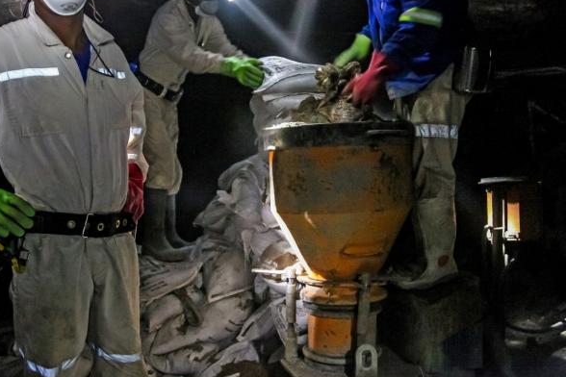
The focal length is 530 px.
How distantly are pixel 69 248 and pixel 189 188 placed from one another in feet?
13.8

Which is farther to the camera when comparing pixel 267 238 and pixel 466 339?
pixel 267 238

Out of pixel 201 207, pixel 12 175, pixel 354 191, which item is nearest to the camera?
pixel 12 175

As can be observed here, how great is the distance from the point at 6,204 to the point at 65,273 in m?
0.33

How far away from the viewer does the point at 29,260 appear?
1968mm

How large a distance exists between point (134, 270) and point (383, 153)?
125 centimetres

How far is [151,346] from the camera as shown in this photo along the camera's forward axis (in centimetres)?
367

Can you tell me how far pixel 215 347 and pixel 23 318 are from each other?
1.90m

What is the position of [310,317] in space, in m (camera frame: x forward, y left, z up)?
(2.75, -0.14, -0.66)

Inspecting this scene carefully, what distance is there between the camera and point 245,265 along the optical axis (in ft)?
13.0

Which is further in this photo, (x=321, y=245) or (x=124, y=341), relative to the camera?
(x=321, y=245)

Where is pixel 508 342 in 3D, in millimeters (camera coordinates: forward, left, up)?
(3267, -1346, -918)

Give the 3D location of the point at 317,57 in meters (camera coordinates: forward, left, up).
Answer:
(5.78, -0.38, 1.45)

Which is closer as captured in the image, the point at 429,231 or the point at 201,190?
the point at 429,231

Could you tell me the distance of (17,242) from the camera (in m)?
1.96

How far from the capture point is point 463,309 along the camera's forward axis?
2.80 metres

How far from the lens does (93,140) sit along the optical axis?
206 cm

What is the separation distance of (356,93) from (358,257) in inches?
32.2

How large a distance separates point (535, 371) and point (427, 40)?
206cm

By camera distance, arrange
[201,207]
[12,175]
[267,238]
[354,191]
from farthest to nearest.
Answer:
1. [201,207]
2. [267,238]
3. [354,191]
4. [12,175]

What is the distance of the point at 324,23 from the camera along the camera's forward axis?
5.63 meters

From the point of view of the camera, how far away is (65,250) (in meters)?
1.99

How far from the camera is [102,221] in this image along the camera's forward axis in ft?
6.81
